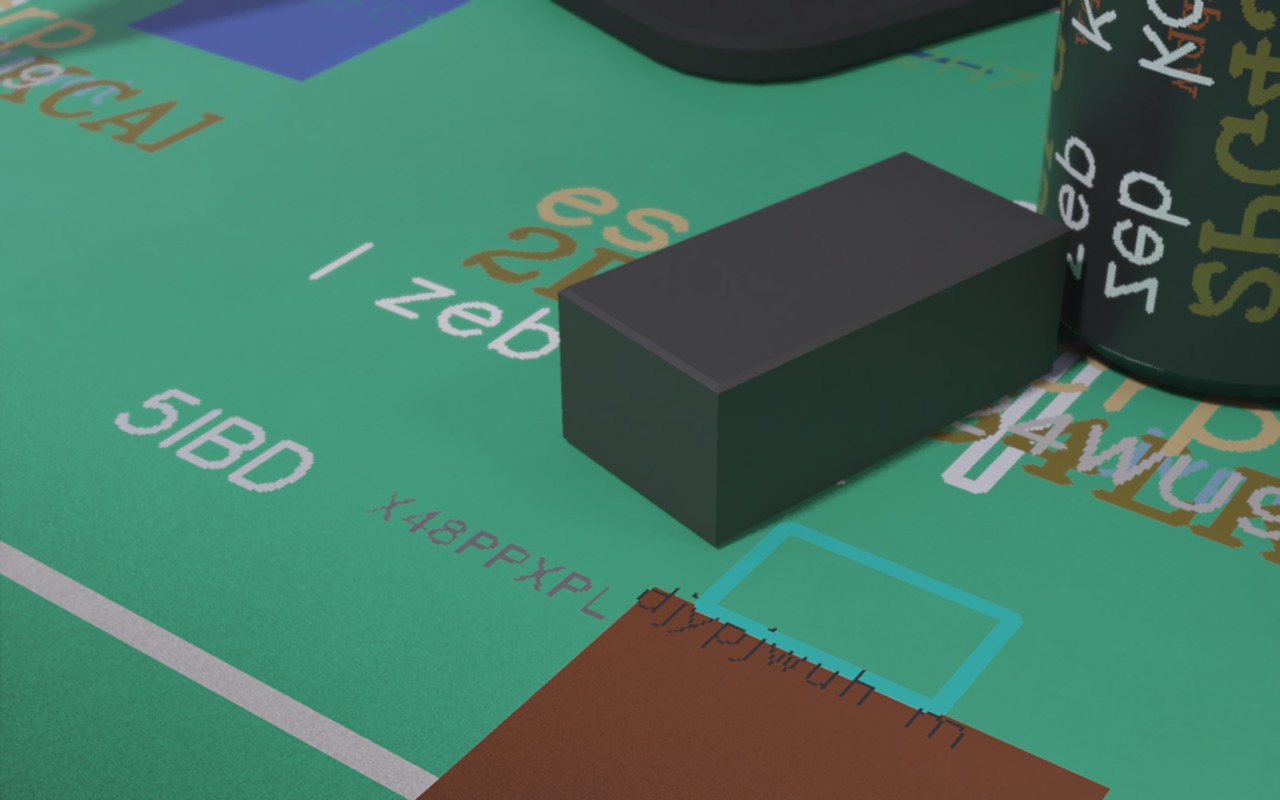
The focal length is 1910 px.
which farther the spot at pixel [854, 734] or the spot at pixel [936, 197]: The spot at pixel [936, 197]
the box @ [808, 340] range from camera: 247 millimetres
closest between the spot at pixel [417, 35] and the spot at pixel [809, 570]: The spot at pixel [809, 570]
